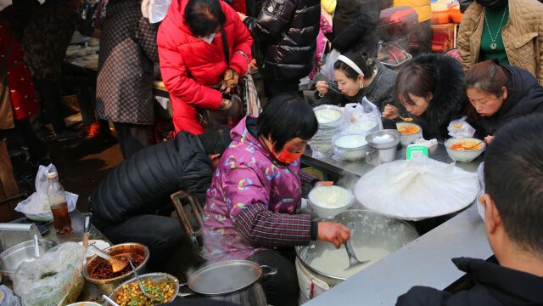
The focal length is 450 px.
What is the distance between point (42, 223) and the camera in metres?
3.15

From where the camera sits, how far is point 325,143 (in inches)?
145

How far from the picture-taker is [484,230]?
2092mm

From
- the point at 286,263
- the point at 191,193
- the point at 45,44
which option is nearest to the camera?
the point at 286,263

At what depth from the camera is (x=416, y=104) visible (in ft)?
11.4

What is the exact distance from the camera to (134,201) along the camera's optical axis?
3.32 metres

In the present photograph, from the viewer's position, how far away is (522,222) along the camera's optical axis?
3.68 ft

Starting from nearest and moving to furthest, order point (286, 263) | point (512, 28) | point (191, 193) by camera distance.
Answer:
point (286, 263) → point (191, 193) → point (512, 28)

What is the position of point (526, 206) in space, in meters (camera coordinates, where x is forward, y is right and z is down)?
(1.11, 0.63, 0.13)

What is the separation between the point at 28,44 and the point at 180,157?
4543 millimetres

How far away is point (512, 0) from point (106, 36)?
389cm

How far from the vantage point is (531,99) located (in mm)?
2949

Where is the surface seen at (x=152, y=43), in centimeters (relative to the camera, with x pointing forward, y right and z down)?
(448, -120, -110)

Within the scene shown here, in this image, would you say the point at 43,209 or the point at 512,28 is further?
the point at 512,28

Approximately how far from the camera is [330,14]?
19.9ft

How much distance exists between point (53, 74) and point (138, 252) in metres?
5.24

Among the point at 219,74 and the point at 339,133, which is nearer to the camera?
the point at 339,133

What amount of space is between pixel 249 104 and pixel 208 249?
216cm

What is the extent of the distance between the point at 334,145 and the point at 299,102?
3.15 ft

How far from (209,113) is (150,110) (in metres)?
0.86

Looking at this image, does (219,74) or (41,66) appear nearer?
(219,74)

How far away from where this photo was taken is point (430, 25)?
7219 millimetres

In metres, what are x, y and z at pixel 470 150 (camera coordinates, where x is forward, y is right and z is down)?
(2.96, 1.32, -0.01)
